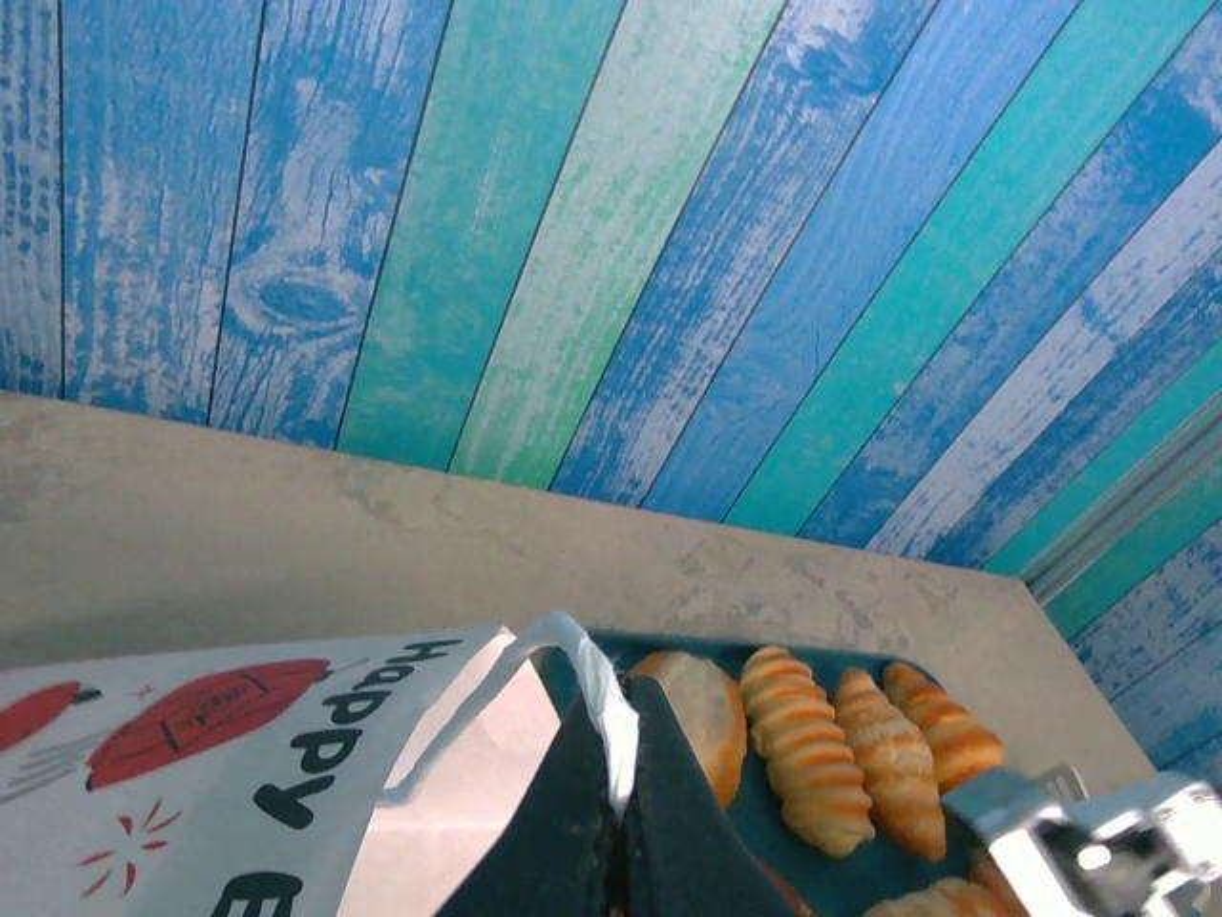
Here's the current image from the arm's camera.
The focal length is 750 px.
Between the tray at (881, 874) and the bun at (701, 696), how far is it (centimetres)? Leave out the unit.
18.4

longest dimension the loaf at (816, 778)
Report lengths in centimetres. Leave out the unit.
14.7

